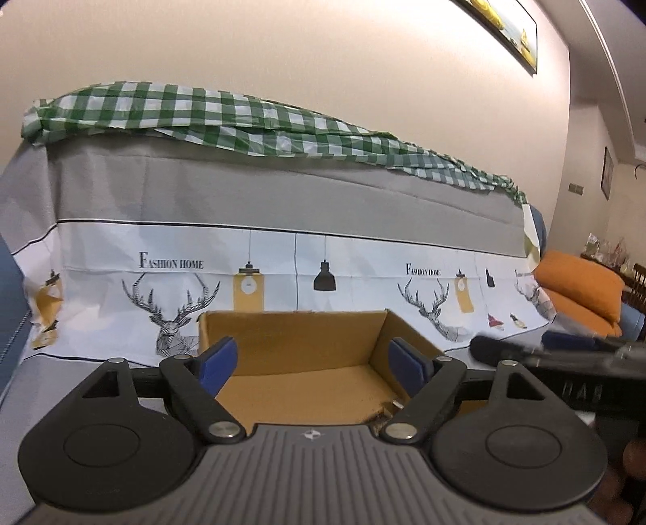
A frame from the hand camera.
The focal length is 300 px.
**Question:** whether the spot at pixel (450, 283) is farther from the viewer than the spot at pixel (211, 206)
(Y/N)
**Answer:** Y

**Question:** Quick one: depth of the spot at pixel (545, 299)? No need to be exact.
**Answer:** 919 mm, roughly.

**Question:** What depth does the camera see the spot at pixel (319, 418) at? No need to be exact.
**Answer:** That's 350 mm.

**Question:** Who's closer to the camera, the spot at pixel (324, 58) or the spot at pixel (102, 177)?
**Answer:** The spot at pixel (102, 177) is the nearer one.

